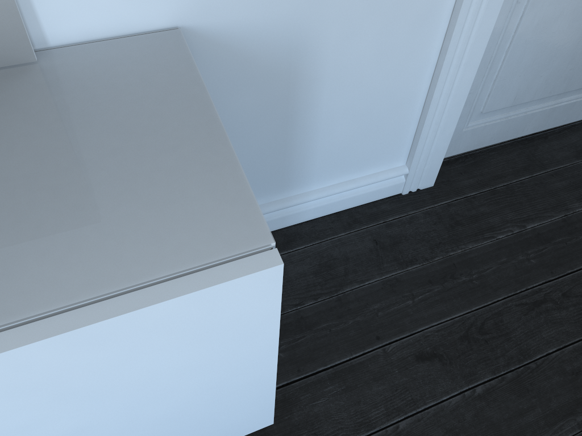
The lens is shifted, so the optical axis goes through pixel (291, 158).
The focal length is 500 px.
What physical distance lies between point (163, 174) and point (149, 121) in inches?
43.8

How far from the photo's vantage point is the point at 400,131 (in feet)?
4.77

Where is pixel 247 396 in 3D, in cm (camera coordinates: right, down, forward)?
(-8, 41, 87)

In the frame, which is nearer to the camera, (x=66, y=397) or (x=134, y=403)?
(x=66, y=397)

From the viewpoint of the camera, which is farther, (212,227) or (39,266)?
(212,227)

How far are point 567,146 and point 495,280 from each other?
2.34 ft

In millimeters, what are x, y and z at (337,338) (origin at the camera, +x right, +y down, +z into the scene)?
(122, 467, 1298)

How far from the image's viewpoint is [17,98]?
28.8 feet

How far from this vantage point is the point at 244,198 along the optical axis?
10.5 m

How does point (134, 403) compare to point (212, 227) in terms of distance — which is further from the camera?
point (212, 227)

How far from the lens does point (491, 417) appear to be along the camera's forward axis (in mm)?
1179

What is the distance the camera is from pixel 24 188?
8788 mm

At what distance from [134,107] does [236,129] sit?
9.27 m

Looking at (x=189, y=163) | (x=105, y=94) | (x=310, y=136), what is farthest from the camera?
(x=189, y=163)

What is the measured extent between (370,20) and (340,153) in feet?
1.38

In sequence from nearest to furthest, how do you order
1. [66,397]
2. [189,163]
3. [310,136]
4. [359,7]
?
[66,397]
[359,7]
[310,136]
[189,163]

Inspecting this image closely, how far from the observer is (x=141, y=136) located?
9.99 m

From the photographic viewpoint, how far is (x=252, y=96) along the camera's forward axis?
3.77ft

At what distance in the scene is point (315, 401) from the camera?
1.19 m

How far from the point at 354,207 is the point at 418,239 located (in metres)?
0.22

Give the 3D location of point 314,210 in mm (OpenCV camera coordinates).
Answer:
(70, 161, 1529)

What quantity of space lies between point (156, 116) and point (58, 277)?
3.51 meters

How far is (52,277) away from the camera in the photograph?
28.8 ft
